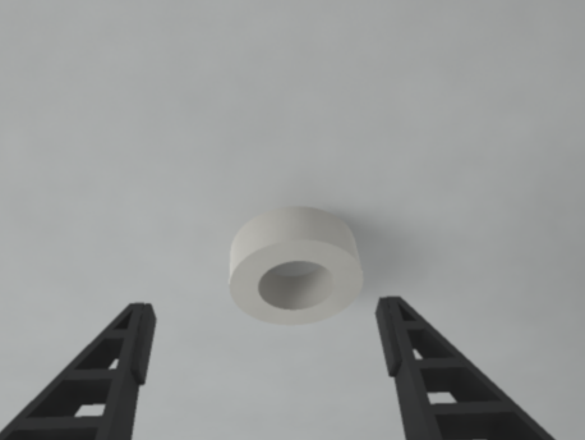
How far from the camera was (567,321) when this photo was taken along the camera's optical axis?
0.255 m

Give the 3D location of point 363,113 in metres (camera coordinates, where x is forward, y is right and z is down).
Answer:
(0.155, 0.024, -0.037)

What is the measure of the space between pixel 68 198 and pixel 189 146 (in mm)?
54

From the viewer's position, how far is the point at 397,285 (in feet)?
0.728

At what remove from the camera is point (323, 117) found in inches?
6.11

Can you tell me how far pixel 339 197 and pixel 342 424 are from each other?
216mm

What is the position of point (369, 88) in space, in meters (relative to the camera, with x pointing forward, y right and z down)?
(0.149, 0.025, -0.043)

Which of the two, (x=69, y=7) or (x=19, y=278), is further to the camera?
(x=19, y=278)

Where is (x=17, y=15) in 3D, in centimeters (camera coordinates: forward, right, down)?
(12.6, -7.8, -5.8)

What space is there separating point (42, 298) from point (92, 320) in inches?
1.03

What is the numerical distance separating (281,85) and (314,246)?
0.198 feet

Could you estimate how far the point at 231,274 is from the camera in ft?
0.589

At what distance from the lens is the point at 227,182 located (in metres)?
0.171

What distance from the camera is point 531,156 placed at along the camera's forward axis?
173mm

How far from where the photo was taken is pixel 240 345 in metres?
0.249

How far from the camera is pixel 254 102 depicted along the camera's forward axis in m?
0.150

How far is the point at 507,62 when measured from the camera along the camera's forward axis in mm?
146

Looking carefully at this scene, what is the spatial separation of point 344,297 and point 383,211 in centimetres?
4.0

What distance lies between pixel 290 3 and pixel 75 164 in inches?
3.69
